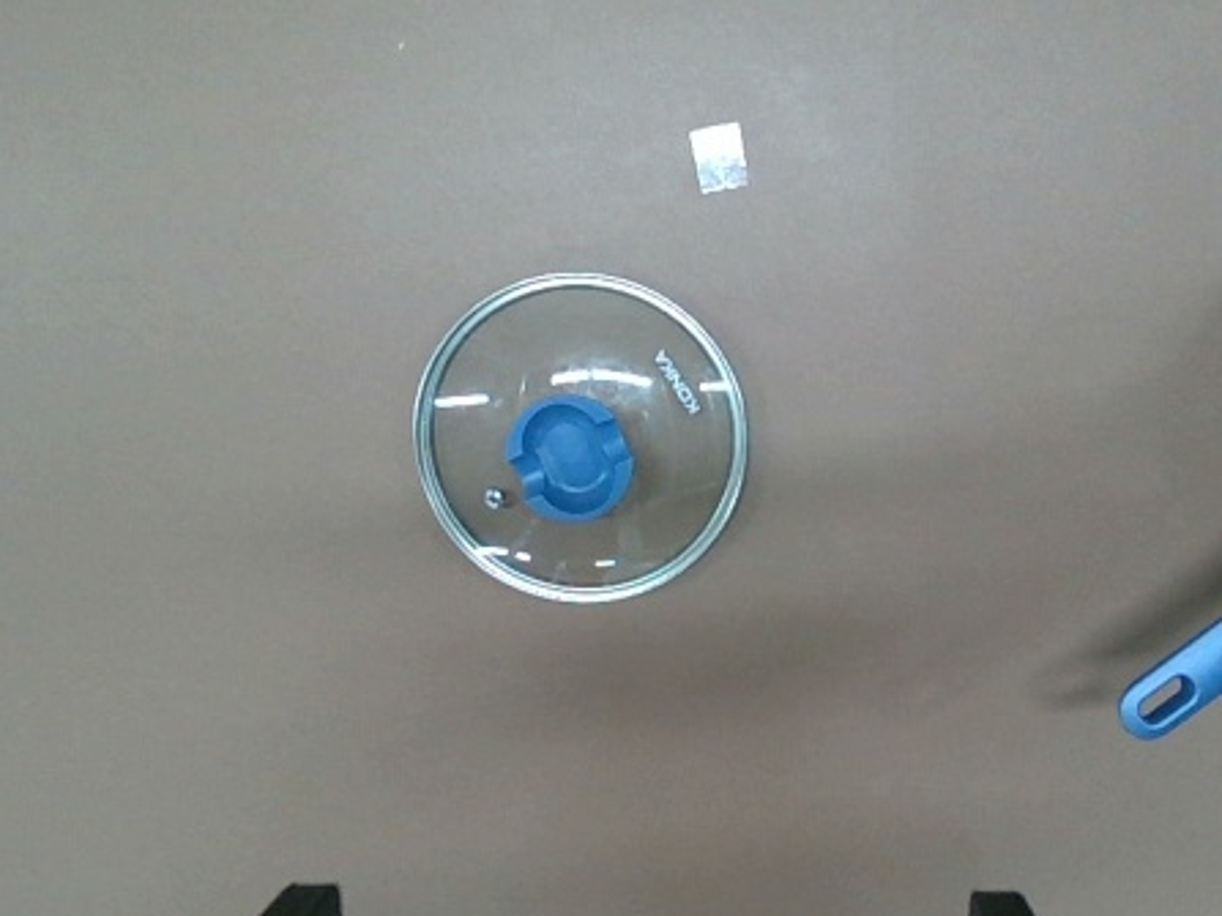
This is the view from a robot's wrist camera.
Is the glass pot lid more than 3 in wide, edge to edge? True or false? true
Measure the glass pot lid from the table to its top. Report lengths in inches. around 2.3 in
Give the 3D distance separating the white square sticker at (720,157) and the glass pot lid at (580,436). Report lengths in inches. around 6.1 in
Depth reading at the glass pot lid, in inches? around 19.5 in
